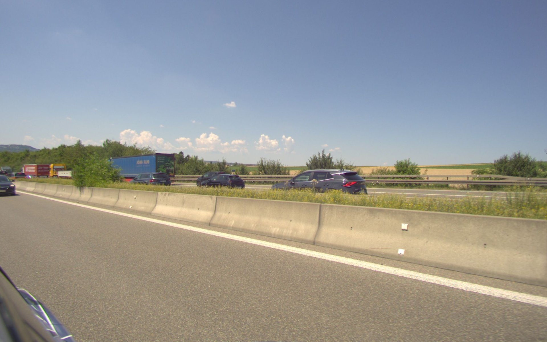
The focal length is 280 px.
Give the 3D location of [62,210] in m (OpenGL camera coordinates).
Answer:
(-8.72, -1.66, -11.97)

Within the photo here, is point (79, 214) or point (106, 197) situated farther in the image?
point (106, 197)

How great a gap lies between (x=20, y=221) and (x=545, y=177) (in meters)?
27.6

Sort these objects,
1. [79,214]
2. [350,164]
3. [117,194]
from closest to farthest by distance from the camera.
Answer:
[79,214]
[117,194]
[350,164]

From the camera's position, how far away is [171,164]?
3613 centimetres

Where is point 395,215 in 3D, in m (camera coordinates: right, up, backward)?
(2.19, -0.77, -4.95)

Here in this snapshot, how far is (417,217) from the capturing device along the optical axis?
4683mm

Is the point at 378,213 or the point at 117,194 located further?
the point at 117,194

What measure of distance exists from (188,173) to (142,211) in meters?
39.2

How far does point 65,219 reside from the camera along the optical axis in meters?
9.78

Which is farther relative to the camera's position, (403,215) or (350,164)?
(350,164)

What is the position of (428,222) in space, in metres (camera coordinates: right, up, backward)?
(2.61, -0.84, -4.65)

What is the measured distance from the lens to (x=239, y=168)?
42.0 metres

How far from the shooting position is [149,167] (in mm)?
35702

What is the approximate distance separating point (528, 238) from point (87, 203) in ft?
54.9

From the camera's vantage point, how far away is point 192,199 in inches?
354

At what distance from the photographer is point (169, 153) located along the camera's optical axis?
36.0 meters

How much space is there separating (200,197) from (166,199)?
2017 mm

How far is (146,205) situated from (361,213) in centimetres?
843

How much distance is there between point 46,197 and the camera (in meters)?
18.8

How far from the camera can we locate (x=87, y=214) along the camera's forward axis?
426 inches

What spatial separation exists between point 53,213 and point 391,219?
1254 cm

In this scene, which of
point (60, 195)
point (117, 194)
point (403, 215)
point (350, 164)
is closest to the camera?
point (403, 215)
